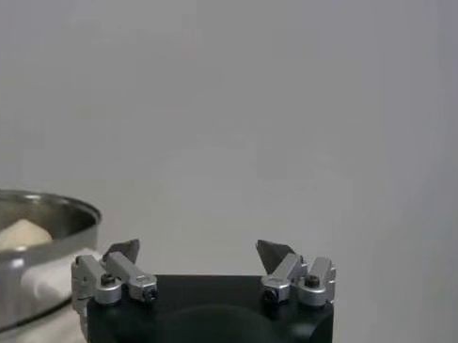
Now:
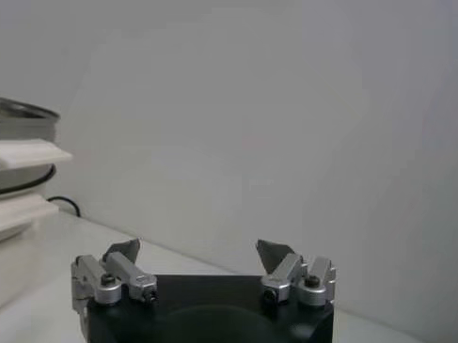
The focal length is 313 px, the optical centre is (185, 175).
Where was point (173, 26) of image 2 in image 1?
[200, 104]
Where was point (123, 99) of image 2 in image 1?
[157, 175]
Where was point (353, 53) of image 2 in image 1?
[387, 117]
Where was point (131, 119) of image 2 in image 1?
[166, 194]
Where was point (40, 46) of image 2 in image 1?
[76, 130]
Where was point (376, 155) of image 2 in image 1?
[431, 220]
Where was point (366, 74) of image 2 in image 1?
[405, 137]
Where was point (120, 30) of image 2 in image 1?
[149, 111]
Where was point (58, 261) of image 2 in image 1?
out of view
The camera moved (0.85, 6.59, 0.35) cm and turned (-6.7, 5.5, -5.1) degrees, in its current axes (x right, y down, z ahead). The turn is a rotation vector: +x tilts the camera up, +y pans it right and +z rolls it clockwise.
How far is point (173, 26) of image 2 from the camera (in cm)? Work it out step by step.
Same point in image 1: (200, 104)
Lens distortion: small
Without the rotation = (200, 104) rotated by (6.7, -5.5, 5.1) degrees = (178, 65)
Disparity in y = 65 - 26 = 39 px
Pixels from centre = 65 - 175 = -110 px
Depth = (focal length · move down - pixels from centre · move ahead) / disparity = (313 · 6.59 - (-110) · 0.35) / 39 = (2062.67 - (-38.5)) / 39 = 2101.17 / 39 = 53.9 cm
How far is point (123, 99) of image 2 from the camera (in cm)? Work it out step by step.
Same point in image 1: (157, 175)
Lens distortion: small
Without the rotation = (157, 175) rotated by (6.7, -5.5, 5.1) degrees = (128, 134)
Disparity in y = 134 - 99 = 35 px
Pixels from centre = 134 - 175 = -41 px
Depth = (focal length · move down - pixels from centre · move ahead) / disparity = (313 · 6.59 - (-41) · 0.35) / 35 = (2062.67 - (-14.35)) / 35 = 2077.02 / 35 = 59.3 cm
